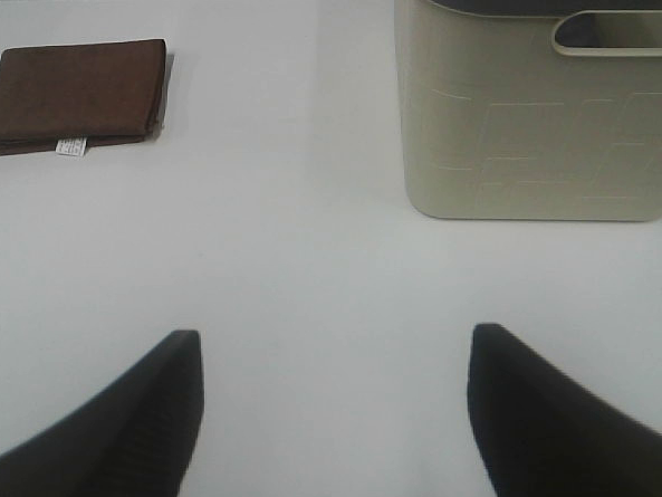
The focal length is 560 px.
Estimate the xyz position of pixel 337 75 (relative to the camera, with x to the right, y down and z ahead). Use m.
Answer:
(0.007, -0.185, 0.588)

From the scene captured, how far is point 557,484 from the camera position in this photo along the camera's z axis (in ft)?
0.272

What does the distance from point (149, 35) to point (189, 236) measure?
11.97 inches

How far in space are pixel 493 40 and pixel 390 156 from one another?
201 mm

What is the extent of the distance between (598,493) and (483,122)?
0.332 m

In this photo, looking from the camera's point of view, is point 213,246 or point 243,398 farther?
point 213,246

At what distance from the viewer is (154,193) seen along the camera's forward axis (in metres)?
0.487

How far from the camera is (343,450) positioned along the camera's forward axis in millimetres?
357

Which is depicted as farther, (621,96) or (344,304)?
(344,304)

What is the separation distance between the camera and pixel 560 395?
8.9 cm

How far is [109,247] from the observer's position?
1.483 ft

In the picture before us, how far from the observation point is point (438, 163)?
1.360 feet

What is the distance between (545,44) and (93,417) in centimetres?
31.9

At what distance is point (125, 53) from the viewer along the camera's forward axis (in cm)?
57.5

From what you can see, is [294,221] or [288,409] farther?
[294,221]

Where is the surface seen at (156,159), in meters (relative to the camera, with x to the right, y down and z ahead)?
(-0.160, -0.082, 0.512)

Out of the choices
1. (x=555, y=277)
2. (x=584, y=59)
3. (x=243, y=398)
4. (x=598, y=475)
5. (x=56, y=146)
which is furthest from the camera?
(x=56, y=146)

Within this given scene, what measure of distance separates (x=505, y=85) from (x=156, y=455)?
1.047ft

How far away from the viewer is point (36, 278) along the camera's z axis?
43.4 cm

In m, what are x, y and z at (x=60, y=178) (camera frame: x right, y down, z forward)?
(-0.239, -0.063, 0.497)

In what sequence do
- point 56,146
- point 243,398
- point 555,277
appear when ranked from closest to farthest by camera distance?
point 243,398, point 555,277, point 56,146

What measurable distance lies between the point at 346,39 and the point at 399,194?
0.792ft

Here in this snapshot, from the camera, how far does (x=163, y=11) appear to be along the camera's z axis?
0.660 m
